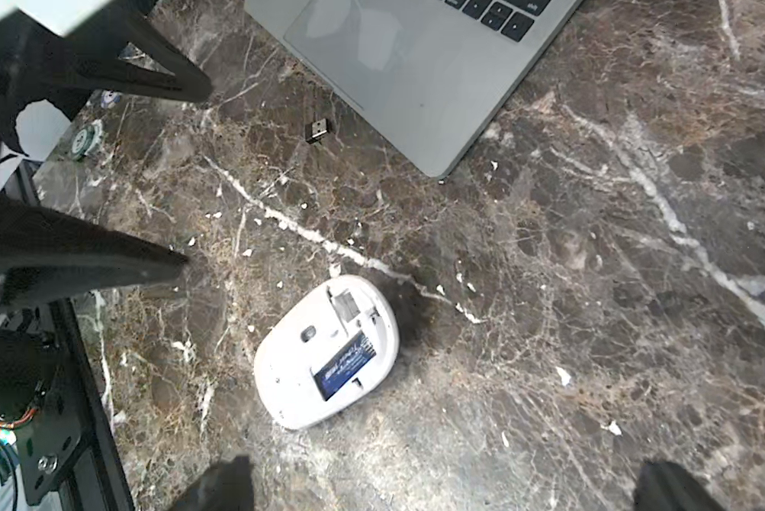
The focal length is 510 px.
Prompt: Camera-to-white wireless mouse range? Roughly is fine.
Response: 27 centimetres

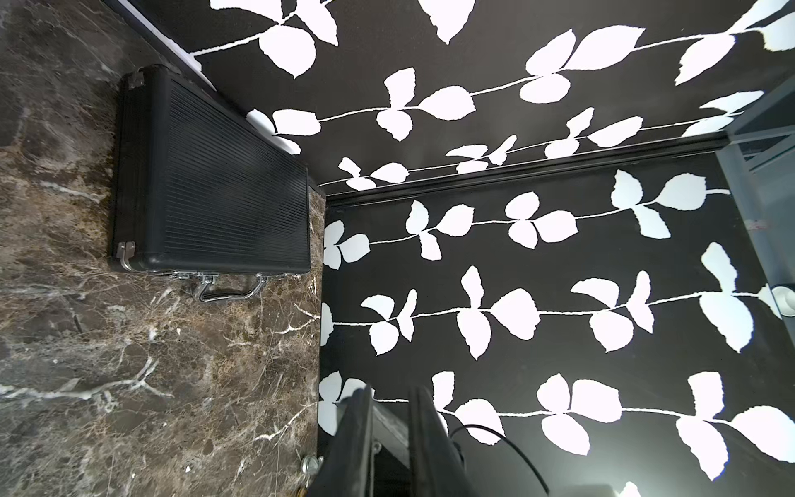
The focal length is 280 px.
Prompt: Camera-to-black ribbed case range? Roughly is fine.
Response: 34 centimetres

